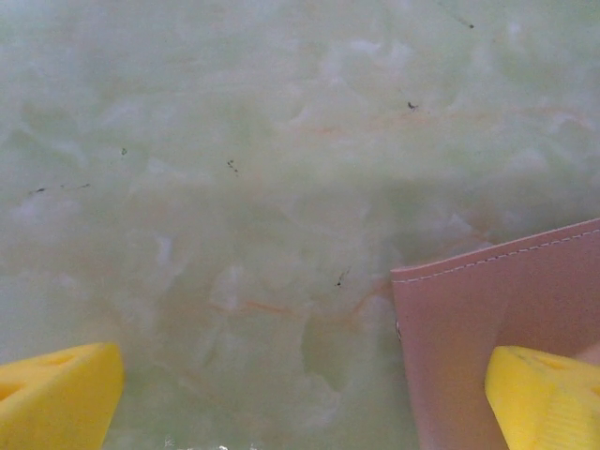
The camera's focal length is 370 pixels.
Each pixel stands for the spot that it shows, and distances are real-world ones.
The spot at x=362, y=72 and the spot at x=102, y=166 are 3.0 inches apart.
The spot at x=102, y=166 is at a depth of 3.8 inches.
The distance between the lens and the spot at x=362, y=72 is 4.1 inches.
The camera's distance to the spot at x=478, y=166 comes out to 4.1 inches.
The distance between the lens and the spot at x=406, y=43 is 4.1 inches.
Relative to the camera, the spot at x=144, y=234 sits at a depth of 3.8 inches.
